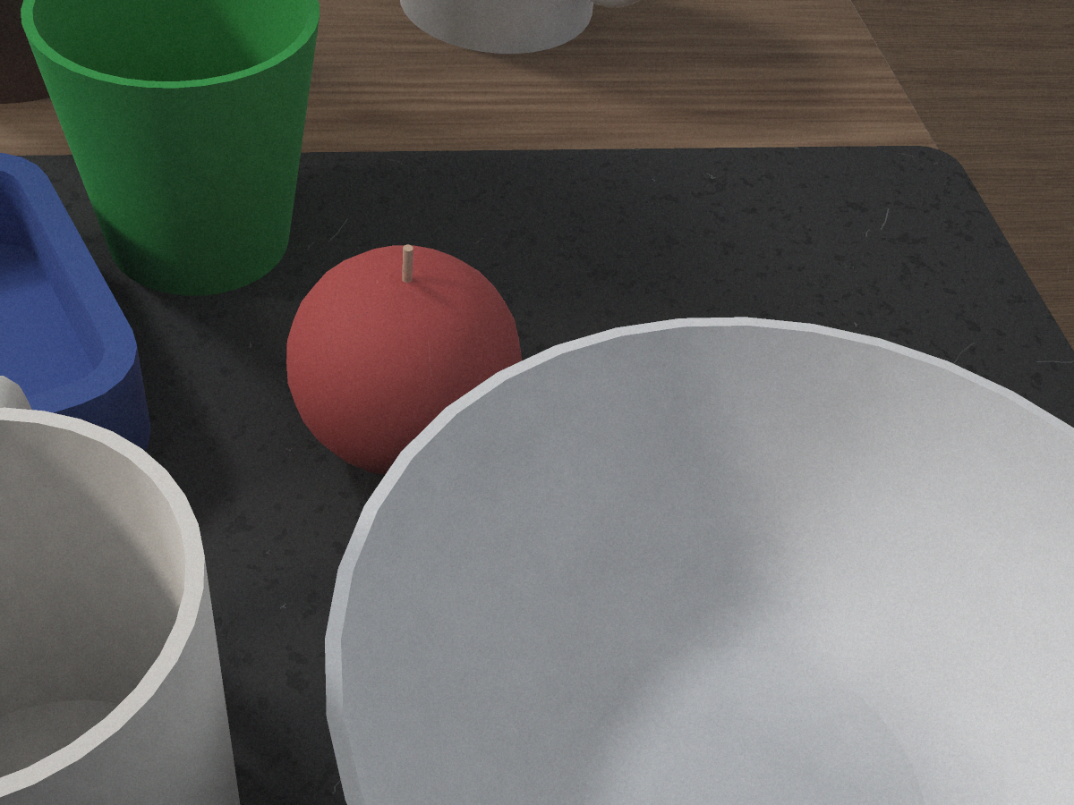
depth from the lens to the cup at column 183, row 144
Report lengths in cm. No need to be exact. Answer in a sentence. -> The depth at the cup at column 183, row 144 is 35 cm.
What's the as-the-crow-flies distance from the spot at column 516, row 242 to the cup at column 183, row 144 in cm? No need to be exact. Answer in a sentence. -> Measured point to point, the spot at column 516, row 242 and the cup at column 183, row 144 are 12 cm apart.
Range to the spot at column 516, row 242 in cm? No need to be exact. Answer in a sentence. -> The distance from the camera to the spot at column 516, row 242 is 44 cm.
